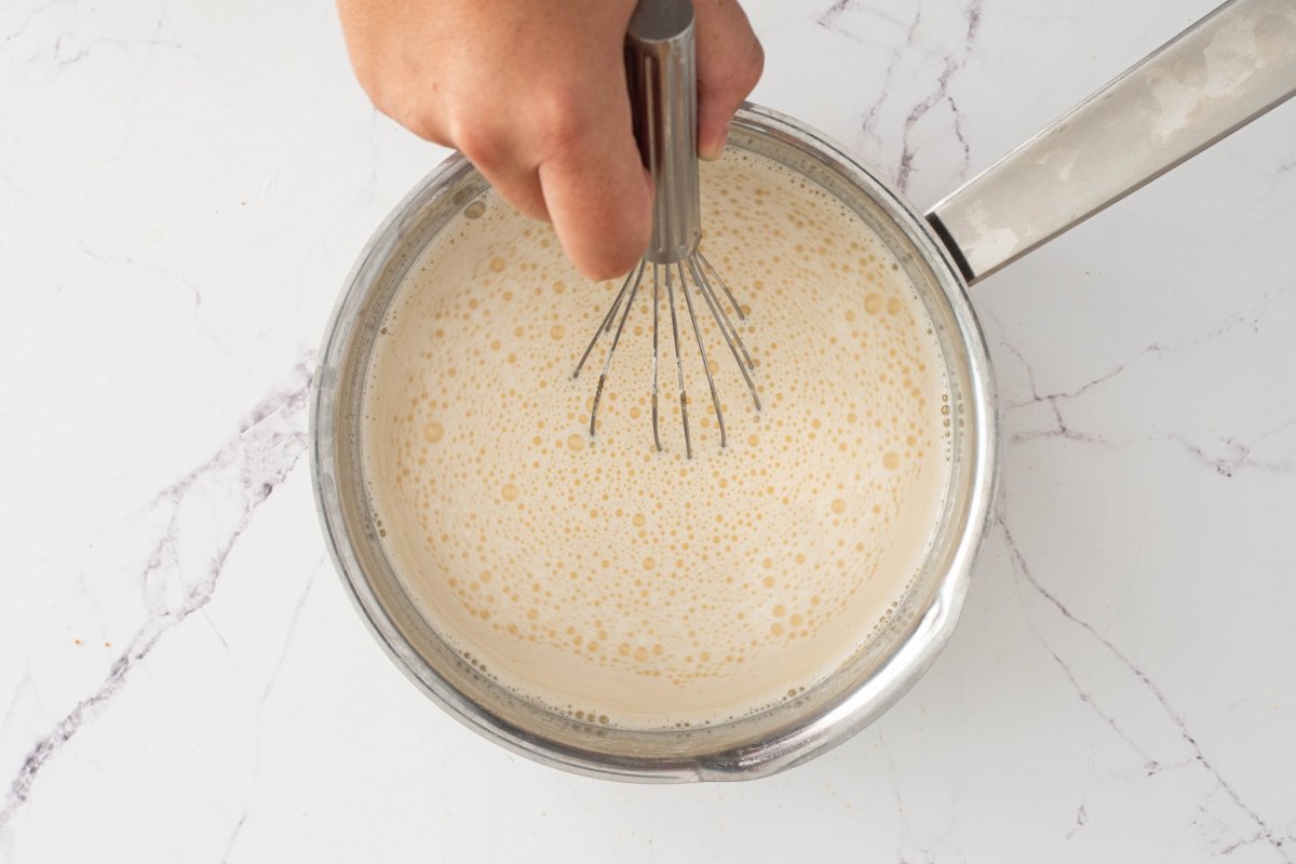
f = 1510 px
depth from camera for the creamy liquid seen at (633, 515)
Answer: 16.9 inches.
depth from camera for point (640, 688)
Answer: 16.5 inches.
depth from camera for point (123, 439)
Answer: 17.6 inches.
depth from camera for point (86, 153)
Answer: 18.0 inches.
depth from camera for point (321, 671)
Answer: 17.2 inches.
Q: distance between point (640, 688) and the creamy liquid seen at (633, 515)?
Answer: 1.9 inches.
